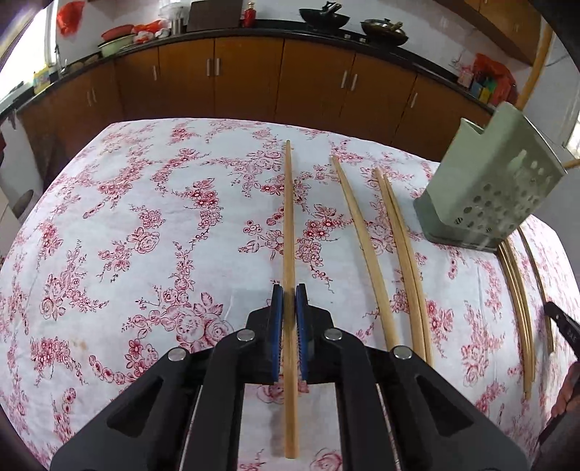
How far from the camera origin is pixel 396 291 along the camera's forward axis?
0.456 ft

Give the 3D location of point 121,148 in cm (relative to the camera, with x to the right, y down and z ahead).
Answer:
(-20.7, -10.8, 20.3)

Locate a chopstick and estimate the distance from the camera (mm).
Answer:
[289,217], 160 mm

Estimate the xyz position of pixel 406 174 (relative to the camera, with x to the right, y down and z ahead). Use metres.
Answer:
(0.137, -0.072, 0.231)

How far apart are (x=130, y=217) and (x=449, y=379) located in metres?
0.265

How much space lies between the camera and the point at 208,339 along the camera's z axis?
0.346ft

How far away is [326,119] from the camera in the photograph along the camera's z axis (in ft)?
3.836

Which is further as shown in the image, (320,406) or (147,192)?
(147,192)

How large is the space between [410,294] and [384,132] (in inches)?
52.74

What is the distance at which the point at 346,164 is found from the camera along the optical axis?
218 mm

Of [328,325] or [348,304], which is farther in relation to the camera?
[348,304]

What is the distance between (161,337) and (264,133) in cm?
22.0

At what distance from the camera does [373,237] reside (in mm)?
166

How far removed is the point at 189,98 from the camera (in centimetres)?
106.1

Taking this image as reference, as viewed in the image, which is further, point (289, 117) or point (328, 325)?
point (289, 117)

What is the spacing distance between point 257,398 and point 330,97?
130.5cm

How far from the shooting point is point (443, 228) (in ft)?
0.535

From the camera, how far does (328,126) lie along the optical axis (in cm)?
120.3
